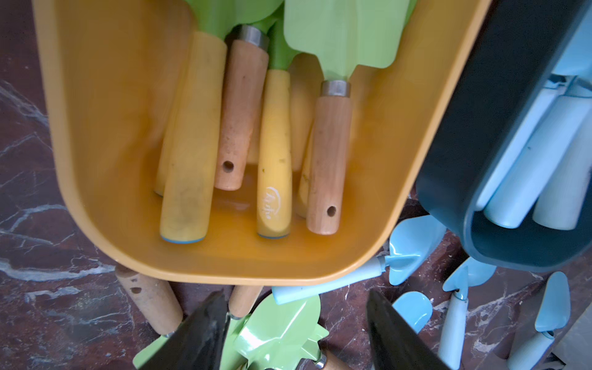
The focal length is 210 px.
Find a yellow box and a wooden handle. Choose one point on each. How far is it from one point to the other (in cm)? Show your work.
Yellow box: pixel (112, 45), depth ≈ 8.9 cm
Wooden handle: pixel (334, 107), depth ≈ 12.2 cm
Difference in the image plane ≈ 10.3 cm
Depth difference = 12.2 - 8.9 = 3.3 cm
Straight-line distance = sqrt(difference in the image plane^2 + depth difference^2) = sqrt(10.3^2 + 3.3^2) = 10.8 cm
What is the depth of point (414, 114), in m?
0.121
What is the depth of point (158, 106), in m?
0.132
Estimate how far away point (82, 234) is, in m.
0.156
